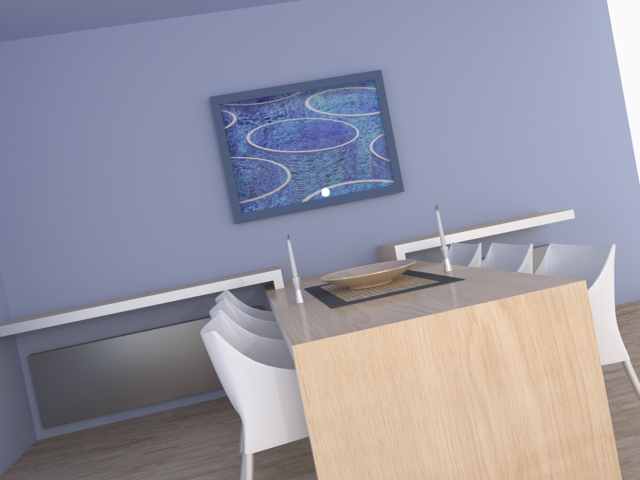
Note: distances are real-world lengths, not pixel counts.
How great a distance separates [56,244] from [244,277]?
1369 mm

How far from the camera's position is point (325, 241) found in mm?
4129

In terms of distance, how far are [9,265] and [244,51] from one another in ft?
7.18

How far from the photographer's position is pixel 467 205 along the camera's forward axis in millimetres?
4275

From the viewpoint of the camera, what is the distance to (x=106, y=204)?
392 centimetres

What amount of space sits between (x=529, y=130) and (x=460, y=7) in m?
1.06

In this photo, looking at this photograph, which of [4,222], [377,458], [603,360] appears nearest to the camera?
[377,458]

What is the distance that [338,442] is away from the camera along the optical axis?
5.80 ft

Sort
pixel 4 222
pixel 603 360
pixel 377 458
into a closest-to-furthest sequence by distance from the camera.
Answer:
pixel 377 458
pixel 603 360
pixel 4 222

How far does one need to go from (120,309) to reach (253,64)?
193cm

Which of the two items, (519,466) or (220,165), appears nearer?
(519,466)

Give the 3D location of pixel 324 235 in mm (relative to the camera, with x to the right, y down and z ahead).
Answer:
(33, -35, 4125)

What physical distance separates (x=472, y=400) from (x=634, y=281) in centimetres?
332

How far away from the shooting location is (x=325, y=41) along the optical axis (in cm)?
413

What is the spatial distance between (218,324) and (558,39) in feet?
11.9

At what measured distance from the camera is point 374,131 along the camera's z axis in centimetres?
411

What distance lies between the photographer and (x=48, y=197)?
387cm

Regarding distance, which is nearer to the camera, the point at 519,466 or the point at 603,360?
the point at 519,466

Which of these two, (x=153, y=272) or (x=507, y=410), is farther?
(x=153, y=272)

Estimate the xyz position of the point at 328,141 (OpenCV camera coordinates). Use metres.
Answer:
(0.06, -0.71, 4.06)

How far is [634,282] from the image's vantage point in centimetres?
446

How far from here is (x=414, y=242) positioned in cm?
374

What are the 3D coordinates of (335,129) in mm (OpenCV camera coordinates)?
(115, -796, 4069)
